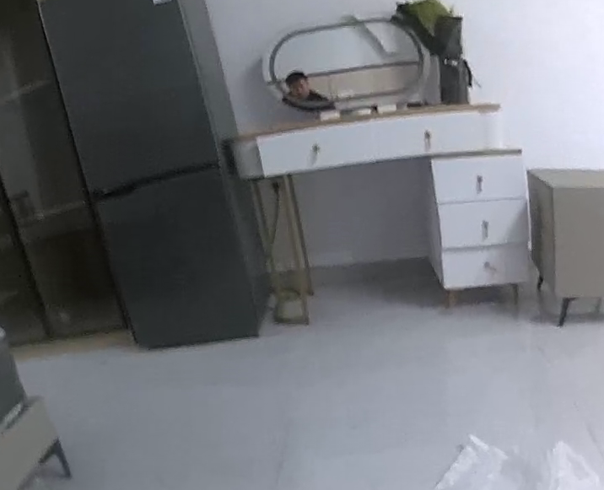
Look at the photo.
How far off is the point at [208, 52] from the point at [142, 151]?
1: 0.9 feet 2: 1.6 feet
2
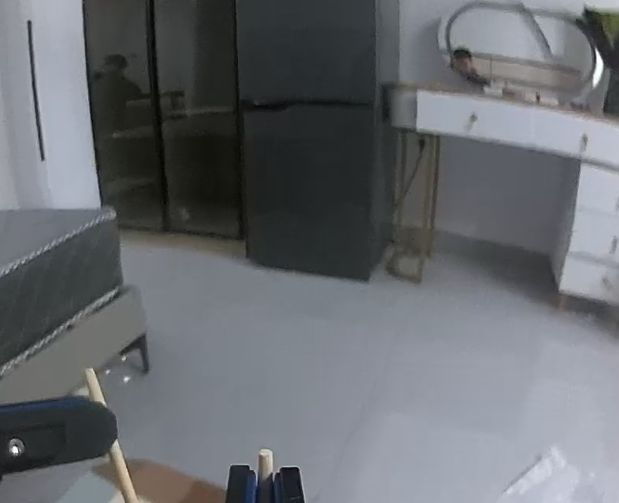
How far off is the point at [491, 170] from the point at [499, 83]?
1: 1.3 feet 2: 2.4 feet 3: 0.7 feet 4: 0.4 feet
1
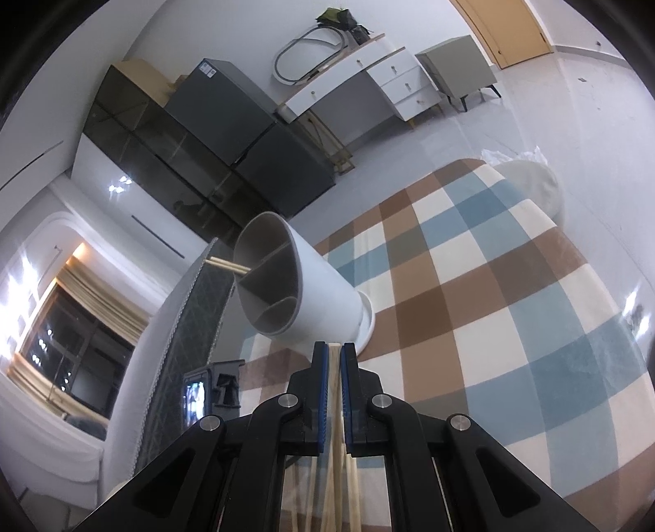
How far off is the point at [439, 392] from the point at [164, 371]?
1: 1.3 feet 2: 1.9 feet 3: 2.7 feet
3
